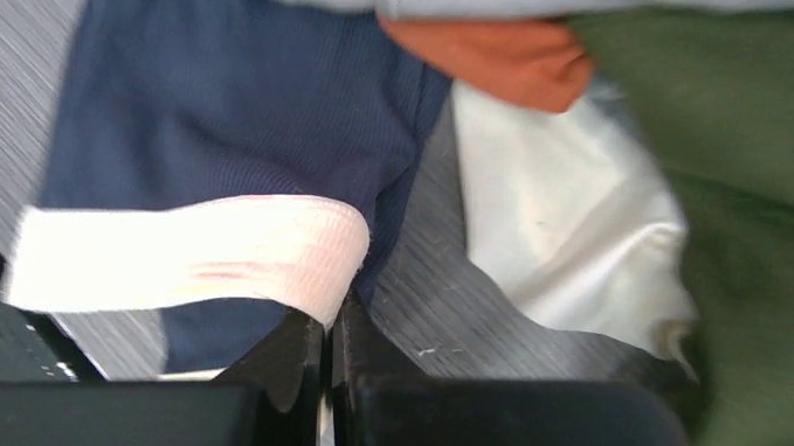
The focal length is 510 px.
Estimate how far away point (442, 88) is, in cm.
19.1
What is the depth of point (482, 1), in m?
0.143
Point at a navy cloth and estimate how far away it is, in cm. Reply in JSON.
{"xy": [237, 95], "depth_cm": 19.9}
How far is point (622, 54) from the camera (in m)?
0.135
